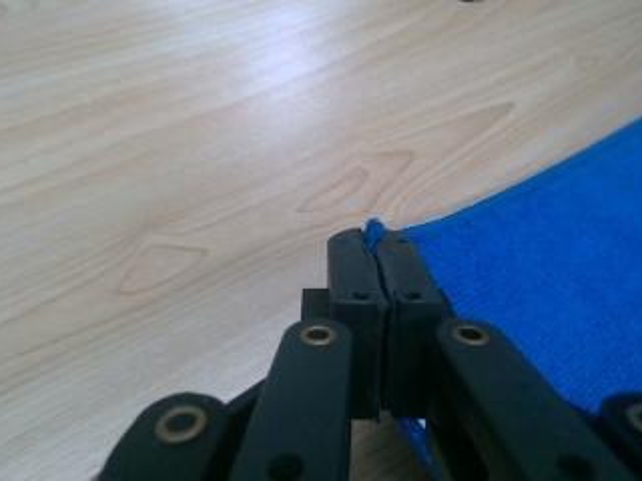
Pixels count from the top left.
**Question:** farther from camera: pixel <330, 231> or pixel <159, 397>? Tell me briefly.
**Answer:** Of pixel <330, 231> and pixel <159, 397>, the more remote from the camera is pixel <330, 231>.

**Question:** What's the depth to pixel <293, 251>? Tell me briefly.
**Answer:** Relative to the camera, pixel <293, 251> sits at a depth of 0.157 m.

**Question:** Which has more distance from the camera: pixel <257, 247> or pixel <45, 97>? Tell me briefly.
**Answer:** Of the two, pixel <45, 97> and pixel <257, 247>, the farther is pixel <45, 97>.

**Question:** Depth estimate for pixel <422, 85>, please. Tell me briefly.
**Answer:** The camera sees pixel <422, 85> at a depth of 0.220 m.

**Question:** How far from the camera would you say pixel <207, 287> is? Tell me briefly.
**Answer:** Pixel <207, 287> sits 0.145 m from the camera.

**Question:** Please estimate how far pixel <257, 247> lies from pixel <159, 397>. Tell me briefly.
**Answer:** In the real scene, pixel <257, 247> and pixel <159, 397> are separated by 0.058 m, point to point.

